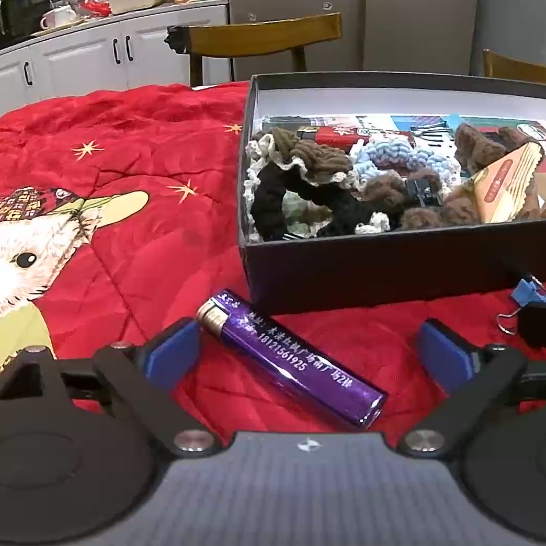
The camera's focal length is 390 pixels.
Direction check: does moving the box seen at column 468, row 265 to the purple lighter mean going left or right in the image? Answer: left
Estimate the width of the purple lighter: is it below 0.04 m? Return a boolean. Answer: True
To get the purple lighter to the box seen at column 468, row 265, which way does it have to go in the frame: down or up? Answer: up
